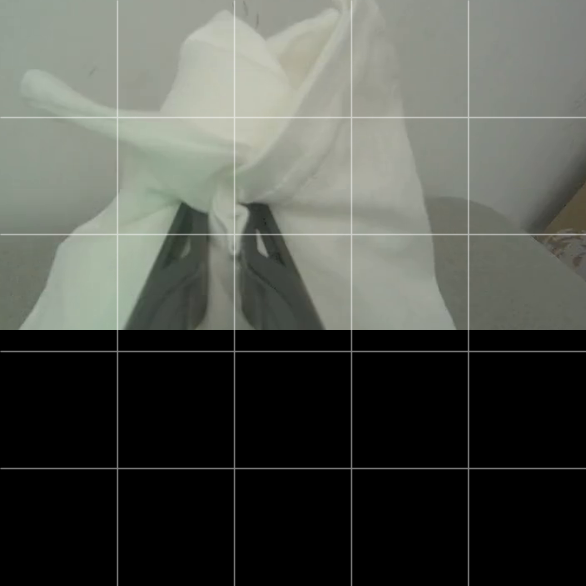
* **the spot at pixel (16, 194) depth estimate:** 0.448 m
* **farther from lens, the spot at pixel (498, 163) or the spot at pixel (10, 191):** the spot at pixel (498, 163)
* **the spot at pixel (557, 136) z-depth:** 0.805 m
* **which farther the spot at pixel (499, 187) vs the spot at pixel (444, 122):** the spot at pixel (499, 187)
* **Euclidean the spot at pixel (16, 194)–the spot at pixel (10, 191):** 0.008 m
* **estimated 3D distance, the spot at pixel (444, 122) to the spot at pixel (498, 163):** 0.196 m
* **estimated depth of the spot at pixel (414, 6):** 0.496 m
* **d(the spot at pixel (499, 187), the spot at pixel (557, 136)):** 0.135 m
